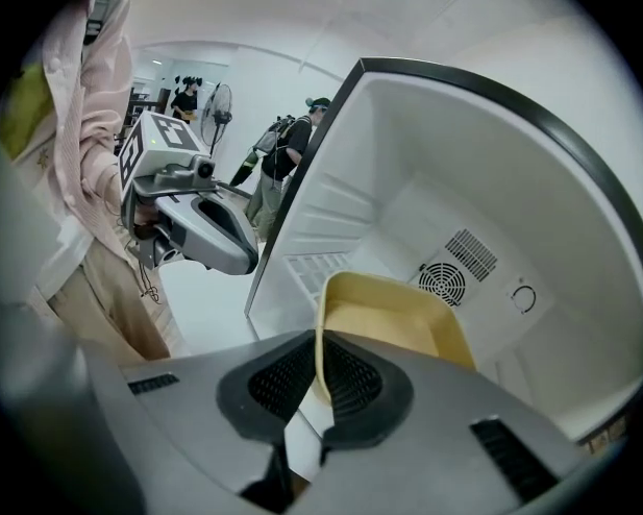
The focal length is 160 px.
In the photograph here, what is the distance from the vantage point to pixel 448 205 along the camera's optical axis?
0.22m

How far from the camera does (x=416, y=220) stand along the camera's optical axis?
0.26 metres

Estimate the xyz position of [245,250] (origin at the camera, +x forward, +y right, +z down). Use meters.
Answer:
(0.131, -0.067, -0.006)

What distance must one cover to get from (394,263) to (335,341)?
25.0 cm

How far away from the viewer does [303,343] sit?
0.297ft

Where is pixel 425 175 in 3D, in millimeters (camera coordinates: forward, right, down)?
(231, 186, -146)

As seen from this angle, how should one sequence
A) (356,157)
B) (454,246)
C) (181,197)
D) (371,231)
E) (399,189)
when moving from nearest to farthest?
(181,197) → (356,157) → (454,246) → (399,189) → (371,231)

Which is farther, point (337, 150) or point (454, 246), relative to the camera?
point (454, 246)

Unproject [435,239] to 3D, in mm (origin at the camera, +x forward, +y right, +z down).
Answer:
(243, 202, -32)

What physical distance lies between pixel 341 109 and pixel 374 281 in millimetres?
175

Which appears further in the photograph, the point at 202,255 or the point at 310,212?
the point at 310,212

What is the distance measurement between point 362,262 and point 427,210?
17.0 centimetres

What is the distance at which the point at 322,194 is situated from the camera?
17.8 cm

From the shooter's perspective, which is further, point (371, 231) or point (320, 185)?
point (371, 231)

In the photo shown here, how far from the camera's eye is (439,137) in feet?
0.36

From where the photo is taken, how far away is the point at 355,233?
0.967ft

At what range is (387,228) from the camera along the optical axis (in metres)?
0.30

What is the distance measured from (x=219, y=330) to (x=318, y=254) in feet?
0.90

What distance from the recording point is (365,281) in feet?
0.49

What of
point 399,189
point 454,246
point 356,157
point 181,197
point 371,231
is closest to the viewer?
point 181,197

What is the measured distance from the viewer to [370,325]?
150mm

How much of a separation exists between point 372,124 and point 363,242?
0.23 meters

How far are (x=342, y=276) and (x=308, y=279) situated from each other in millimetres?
78
